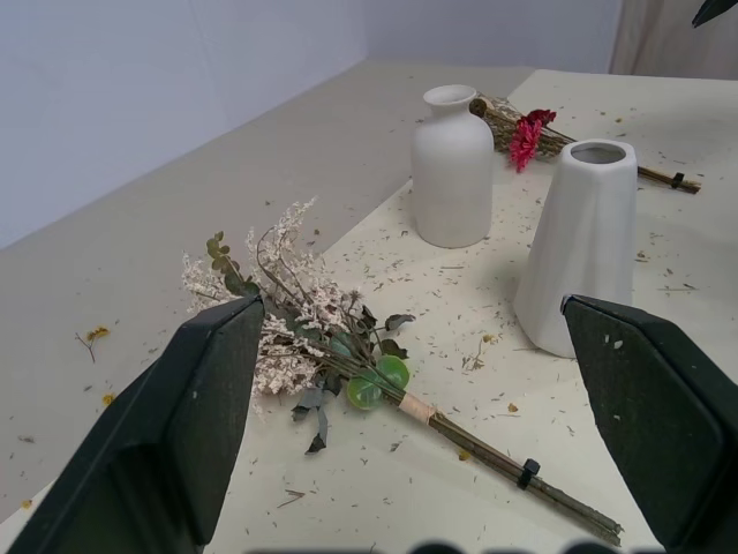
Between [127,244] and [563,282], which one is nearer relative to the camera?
[563,282]

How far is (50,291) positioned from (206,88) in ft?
1.334

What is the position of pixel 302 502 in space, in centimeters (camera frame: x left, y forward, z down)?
(3.9, 27.6, 13.6)

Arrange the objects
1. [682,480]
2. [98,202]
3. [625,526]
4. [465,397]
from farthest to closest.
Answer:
1. [98,202]
2. [465,397]
3. [625,526]
4. [682,480]

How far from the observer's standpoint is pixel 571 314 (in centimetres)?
10.1

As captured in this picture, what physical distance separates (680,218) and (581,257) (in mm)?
236

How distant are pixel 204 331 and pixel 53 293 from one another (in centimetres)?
51.2

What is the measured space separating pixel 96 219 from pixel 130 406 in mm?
640

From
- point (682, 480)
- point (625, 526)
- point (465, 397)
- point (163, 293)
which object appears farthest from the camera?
point (163, 293)

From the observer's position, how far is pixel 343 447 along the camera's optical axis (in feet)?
0.985

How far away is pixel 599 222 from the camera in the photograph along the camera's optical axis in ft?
0.850

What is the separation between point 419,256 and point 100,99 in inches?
19.20

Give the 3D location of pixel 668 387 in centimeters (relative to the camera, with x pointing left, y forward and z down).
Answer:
(-4.5, 6.8, 1.6)

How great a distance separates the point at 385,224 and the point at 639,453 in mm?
429

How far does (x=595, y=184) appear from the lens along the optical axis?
0.249 m

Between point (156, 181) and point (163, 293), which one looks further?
point (156, 181)

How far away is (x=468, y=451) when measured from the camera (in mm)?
278

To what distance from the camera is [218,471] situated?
2.97 inches

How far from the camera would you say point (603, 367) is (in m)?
0.087

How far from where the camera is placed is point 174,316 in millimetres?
427

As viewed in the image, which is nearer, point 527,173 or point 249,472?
point 249,472

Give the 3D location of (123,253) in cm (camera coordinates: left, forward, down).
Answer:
(28.3, 52.9, -3.0)

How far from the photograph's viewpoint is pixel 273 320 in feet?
0.993
